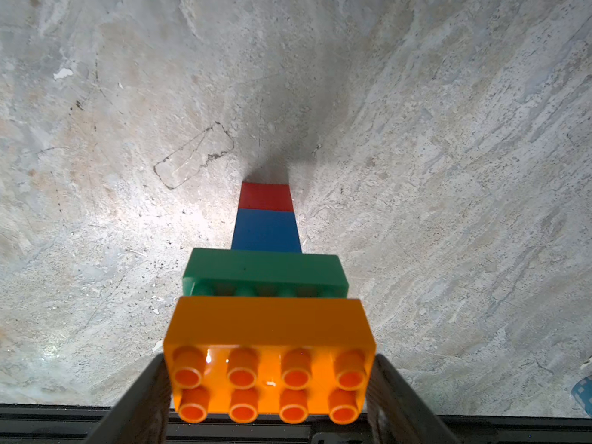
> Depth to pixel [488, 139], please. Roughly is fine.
20 centimeters.
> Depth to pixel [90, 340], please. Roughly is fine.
24 centimeters.
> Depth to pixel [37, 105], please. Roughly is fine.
15 centimeters.
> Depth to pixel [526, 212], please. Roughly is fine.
23 centimeters.
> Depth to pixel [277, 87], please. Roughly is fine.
17 centimeters.
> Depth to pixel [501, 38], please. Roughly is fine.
17 centimeters.
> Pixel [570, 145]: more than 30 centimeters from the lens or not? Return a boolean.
False
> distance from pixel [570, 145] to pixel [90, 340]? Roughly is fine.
38 centimeters.
